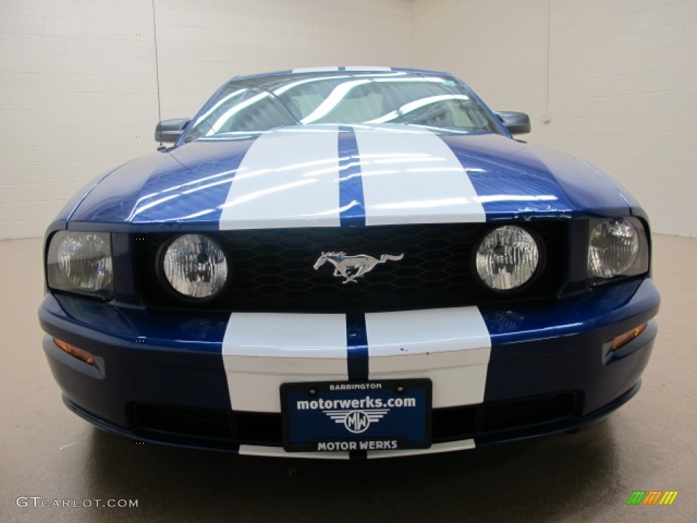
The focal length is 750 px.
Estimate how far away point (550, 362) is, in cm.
180.8
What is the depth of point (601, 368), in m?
1.889
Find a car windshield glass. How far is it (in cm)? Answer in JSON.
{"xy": [340, 103], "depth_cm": 306.3}
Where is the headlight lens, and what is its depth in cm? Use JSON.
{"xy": [507, 258], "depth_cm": 189.0}
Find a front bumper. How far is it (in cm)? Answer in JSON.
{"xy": [248, 371], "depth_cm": 174.8}
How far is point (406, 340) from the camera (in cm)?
174.6
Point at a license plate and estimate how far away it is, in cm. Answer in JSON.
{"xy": [356, 415], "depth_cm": 178.0}
